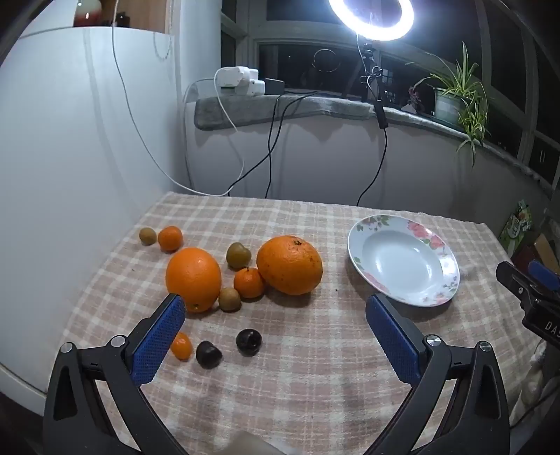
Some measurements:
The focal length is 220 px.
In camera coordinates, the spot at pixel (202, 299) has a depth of 20.1 centimeters.
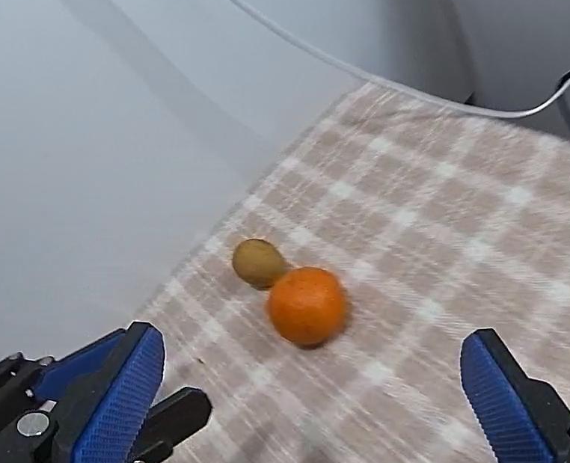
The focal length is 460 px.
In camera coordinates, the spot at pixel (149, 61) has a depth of 25.2 centimeters.
